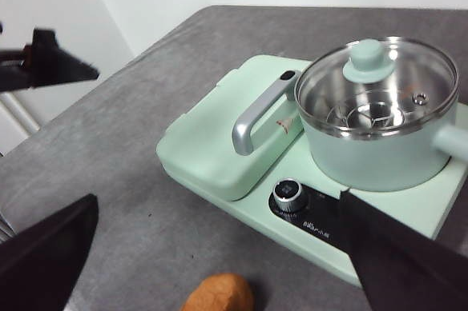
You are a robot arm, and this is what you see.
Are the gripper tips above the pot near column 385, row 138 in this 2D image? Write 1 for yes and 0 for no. 0
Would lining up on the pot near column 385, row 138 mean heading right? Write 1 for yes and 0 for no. 1
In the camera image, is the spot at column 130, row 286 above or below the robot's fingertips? below
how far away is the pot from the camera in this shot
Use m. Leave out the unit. 0.33
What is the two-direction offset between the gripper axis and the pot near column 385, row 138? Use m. right 0.15; down 0.07
